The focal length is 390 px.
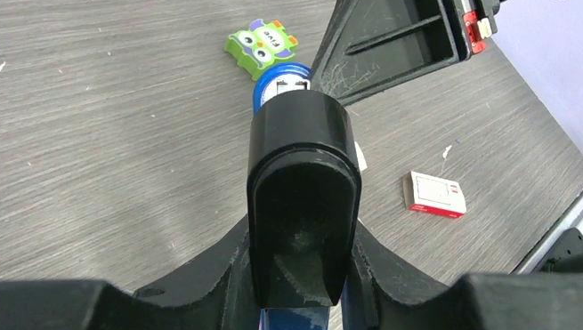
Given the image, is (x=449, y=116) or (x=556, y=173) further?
(x=556, y=173)

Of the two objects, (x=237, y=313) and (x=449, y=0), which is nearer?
(x=237, y=313)

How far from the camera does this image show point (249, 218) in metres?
0.10

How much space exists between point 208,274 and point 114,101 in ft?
0.92

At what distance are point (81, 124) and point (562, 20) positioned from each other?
68.0cm

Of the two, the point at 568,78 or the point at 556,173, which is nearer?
the point at 556,173

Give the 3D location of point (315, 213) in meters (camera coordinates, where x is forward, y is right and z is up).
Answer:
(0.090, 0.006, -0.011)

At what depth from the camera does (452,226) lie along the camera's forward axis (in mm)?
407

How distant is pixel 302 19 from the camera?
0.47 m

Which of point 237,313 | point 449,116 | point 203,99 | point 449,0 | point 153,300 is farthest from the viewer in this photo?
point 449,116

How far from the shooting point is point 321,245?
9.6cm

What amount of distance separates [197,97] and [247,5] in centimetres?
14.9

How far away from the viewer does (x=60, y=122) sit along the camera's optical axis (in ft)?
0.98

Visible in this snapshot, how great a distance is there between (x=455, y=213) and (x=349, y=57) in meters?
0.28

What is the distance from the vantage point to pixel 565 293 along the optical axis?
0.105 feet

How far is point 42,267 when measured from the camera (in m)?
0.25

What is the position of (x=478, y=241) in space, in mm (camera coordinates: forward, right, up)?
(412, 206, -84)

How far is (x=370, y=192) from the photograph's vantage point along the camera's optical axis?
385 mm

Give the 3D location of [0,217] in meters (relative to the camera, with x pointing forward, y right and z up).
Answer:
(0.253, -0.189, -0.034)

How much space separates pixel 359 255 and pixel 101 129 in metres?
0.27

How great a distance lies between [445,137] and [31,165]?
42.5 cm

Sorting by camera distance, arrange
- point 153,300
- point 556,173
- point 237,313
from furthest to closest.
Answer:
point 556,173, point 237,313, point 153,300

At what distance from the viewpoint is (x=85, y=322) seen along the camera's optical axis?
3.6cm
